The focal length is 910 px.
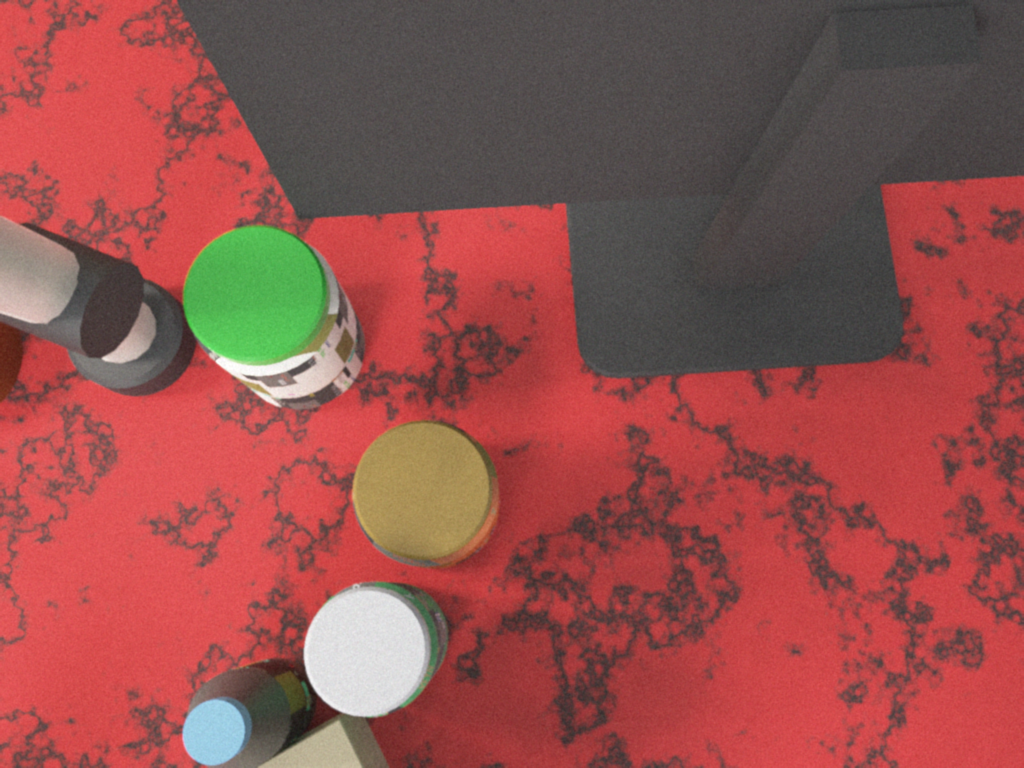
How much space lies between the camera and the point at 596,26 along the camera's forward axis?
355 millimetres

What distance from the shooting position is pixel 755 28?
0.363 meters

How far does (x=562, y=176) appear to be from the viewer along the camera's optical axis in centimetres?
48.4

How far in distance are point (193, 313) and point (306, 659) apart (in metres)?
0.191

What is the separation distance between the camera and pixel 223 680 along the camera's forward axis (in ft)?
1.566

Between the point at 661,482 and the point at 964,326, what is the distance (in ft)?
0.775

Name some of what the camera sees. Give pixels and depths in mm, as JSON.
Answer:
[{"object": "bottle", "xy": [249, 713], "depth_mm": 461}]

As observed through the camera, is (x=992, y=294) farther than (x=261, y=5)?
Yes

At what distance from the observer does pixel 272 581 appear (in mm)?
578

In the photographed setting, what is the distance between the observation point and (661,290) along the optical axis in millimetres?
612

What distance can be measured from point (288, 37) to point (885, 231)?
43.9 centimetres

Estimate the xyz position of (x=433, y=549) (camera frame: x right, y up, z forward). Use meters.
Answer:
(-0.042, -0.089, 0.486)

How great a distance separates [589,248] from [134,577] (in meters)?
0.366

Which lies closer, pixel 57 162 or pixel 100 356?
pixel 100 356

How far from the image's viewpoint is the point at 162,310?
58.0 centimetres

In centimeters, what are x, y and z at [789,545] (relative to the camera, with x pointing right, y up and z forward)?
(17.9, -10.4, 58.6)

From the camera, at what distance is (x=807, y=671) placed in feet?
1.867
